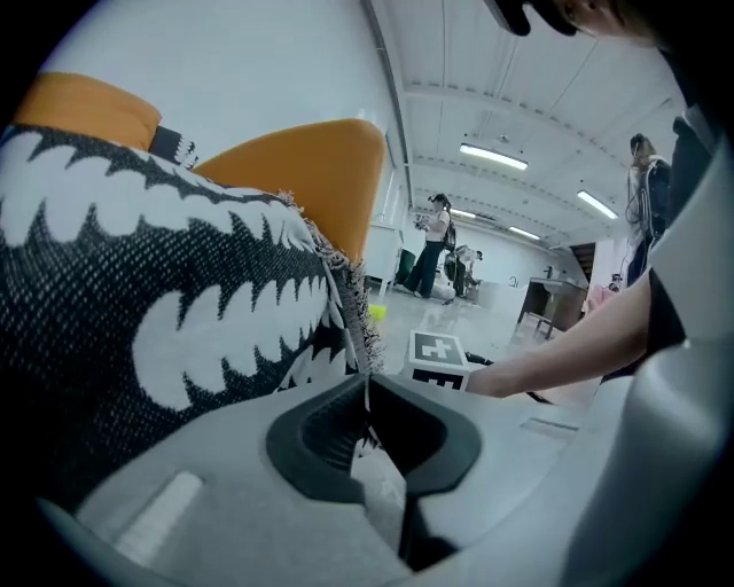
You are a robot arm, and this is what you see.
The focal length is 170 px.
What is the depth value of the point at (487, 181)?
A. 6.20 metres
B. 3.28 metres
B. 3.28 metres

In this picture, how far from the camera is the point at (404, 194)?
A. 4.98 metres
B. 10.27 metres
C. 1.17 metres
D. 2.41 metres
A. 4.98 metres

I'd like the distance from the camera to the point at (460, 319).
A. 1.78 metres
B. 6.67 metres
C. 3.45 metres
A. 1.78 metres

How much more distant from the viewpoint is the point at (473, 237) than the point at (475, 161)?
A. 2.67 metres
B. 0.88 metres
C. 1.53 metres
A. 2.67 metres

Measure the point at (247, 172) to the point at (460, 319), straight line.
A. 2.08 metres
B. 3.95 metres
A. 2.08 metres

